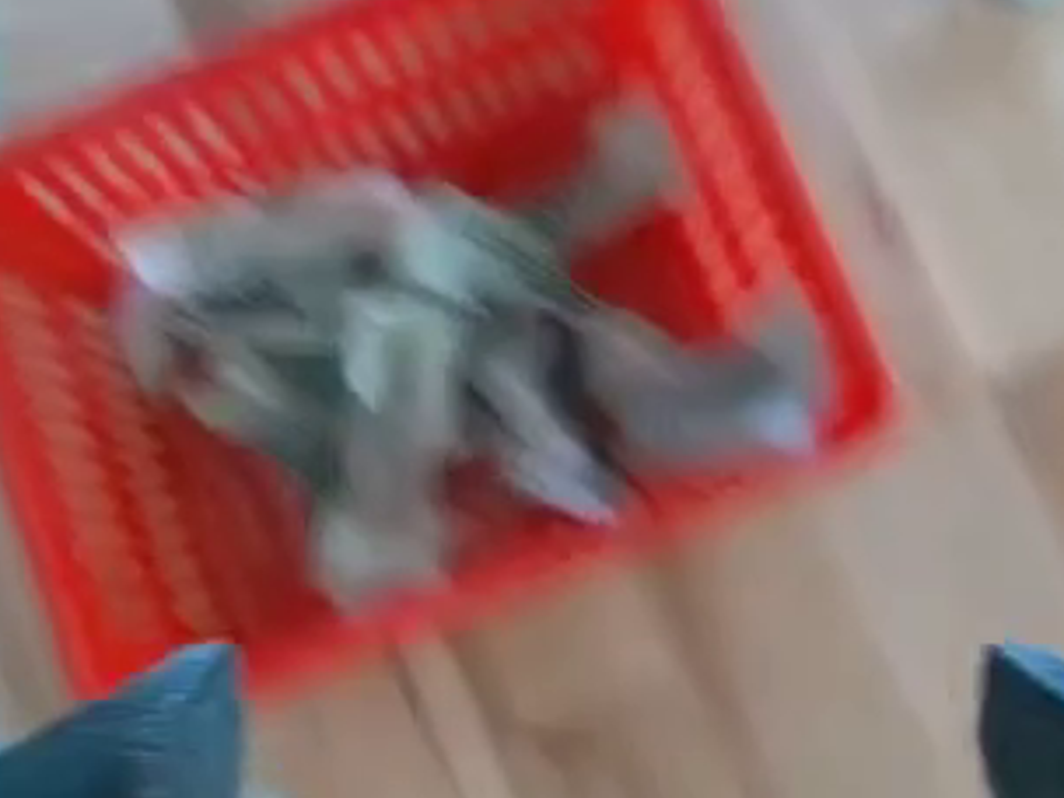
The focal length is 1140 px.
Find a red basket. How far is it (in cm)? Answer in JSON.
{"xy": [442, 75], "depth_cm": 23.1}
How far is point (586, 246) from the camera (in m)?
0.248
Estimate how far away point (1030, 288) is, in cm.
24.8
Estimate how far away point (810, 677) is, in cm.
24.5
